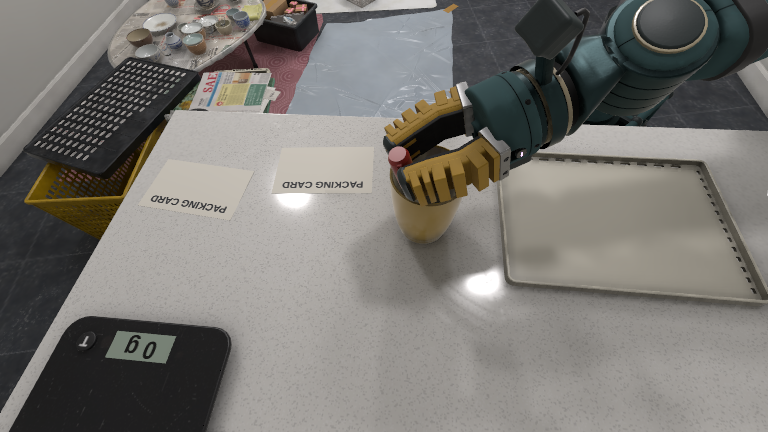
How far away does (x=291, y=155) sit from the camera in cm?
45.0

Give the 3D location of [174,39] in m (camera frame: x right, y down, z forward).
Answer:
(-0.994, -0.838, 1.579)

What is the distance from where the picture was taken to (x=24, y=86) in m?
1.74

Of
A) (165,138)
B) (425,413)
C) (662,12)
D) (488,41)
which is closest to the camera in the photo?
(662,12)

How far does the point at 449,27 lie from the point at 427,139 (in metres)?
2.22

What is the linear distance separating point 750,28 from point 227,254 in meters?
0.48

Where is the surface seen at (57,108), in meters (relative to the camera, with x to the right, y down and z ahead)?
(-1.862, -0.613, 1.897)

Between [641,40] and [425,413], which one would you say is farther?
[425,413]

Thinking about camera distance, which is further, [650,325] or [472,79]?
[472,79]

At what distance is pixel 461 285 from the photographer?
0.35m

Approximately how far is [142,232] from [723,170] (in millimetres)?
713

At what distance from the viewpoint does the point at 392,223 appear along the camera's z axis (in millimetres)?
392

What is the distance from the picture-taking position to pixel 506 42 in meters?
2.04

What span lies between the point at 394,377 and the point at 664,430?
0.756ft

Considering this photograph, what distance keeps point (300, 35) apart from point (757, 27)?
2.17 meters

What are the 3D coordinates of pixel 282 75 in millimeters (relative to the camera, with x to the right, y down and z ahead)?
(-600, -831, 1968)

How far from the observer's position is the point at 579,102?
0.24 metres

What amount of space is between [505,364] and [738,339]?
0.22m

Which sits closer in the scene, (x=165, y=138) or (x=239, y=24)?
(x=165, y=138)

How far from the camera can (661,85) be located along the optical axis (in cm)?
23.4

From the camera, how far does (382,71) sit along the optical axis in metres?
1.95

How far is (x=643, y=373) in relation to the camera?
11.90 inches

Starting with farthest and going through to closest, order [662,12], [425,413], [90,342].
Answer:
[90,342]
[425,413]
[662,12]
